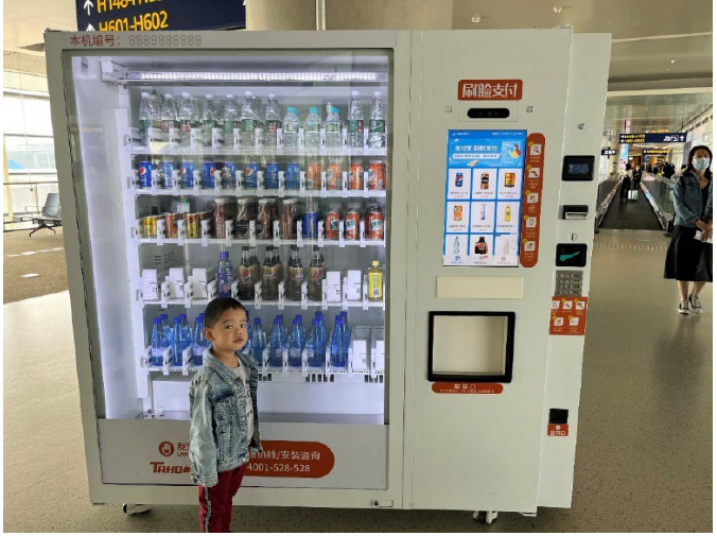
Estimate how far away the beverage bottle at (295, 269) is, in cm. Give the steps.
Endpoints: (295, 245), (294, 301)
Real span ≈ 28.3 cm
Span in pixels = √((295 − 294)² + (301 − 245)²) = 56 px
Focal length ≈ 540 px
Depth = focal length × real span / span in pixels = 540 × 28.3 / 56 = 272.9 cm
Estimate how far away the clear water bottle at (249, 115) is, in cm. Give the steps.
Endpoints: (249, 91), (249, 146)
Real span ≈ 26.4 cm
Span in pixels = 146 − 91 = 55 px
Depth = focal length × real span / span in pixels = 540 × 26.4 / 55 = 259.2 cm
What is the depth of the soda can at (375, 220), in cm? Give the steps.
Endpoints: (374, 205), (374, 239)
Real span ≈ 16.9 cm
Span in pixels = 239 − 205 = 34 px
Depth = focal length × real span / span in pixels = 540 × 16.9 / 34 = 268.4 cm
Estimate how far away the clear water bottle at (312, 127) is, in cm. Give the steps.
Endpoints: (312, 106), (312, 147)
Real span ≈ 20.1 cm
Span in pixels = 147 − 106 = 41 px
Depth = focal length × real span / span in pixels = 540 × 20.1 / 41 = 264.7 cm
